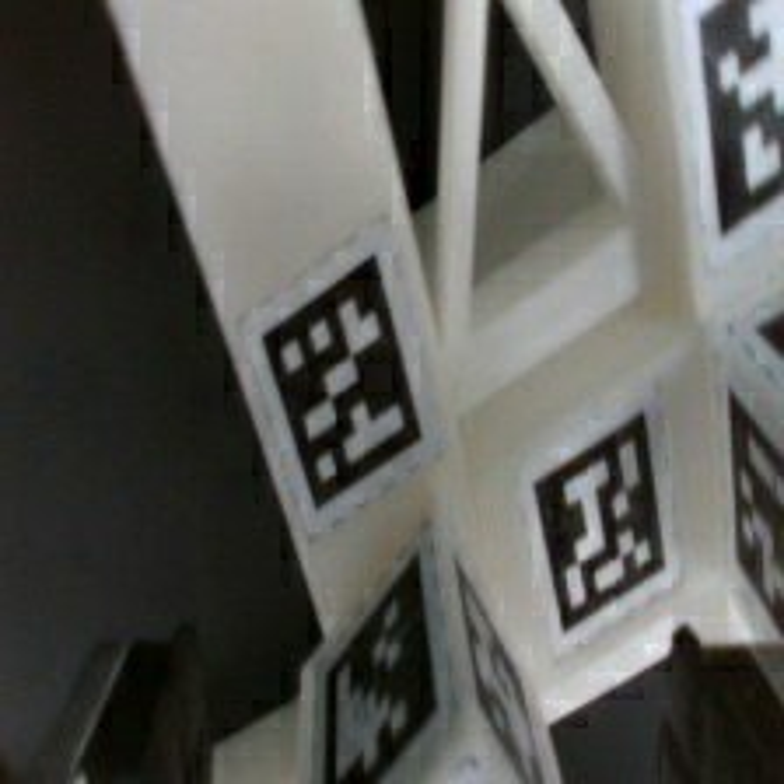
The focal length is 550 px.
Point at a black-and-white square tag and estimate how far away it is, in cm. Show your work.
Position in the image: (337, 358)
Edges: (268, 403), (419, 355)
Size in pixels = √((419 - 268)² + (403 - 355)²) = 158 px
Actual size ≈ 2.4 cm
Depth = focal length × actual size / size in pixels = 550 × 2.4 / 158 = 8.4 cm
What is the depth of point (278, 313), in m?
0.085
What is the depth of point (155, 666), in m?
0.078
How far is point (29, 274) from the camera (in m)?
0.179
